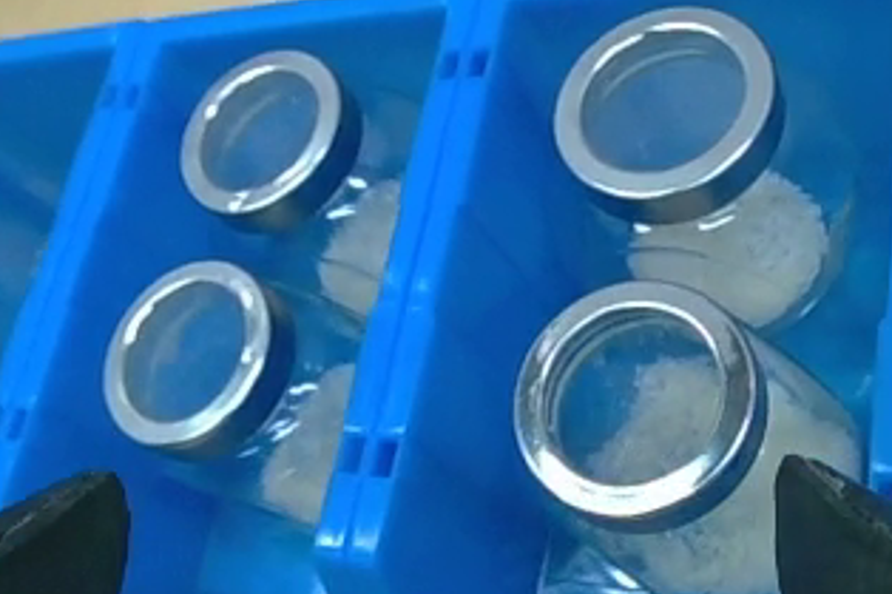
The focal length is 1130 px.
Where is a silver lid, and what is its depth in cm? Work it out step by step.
Location: (666, 106)
Endpoints: (570, 166), (770, 66)
Apparent span = √((770 − 570)² + (166 − 66)²) = 224 px
Real span ≈ 6.4 cm
Depth = focal length × real span / apparent span = 1130 × 6.4 / 224 = 32.3 cm
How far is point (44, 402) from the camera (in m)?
0.39
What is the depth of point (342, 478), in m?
0.32
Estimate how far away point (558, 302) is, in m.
0.40
